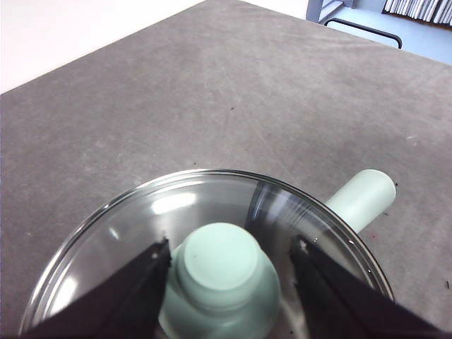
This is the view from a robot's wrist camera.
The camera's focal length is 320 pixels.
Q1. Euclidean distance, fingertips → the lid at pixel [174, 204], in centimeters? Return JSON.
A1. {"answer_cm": 7.3}

